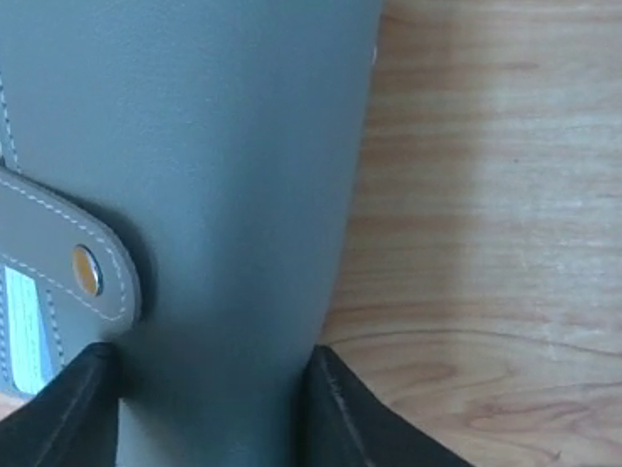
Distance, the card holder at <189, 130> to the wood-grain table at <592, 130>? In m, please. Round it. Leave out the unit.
0.07
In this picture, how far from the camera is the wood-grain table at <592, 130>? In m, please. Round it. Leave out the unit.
0.14
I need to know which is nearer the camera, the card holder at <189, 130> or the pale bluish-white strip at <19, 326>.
card holder
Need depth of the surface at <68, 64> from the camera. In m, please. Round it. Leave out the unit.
0.12
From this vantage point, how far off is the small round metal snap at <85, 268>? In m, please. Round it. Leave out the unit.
0.13
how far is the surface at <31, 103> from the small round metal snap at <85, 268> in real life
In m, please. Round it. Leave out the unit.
0.03
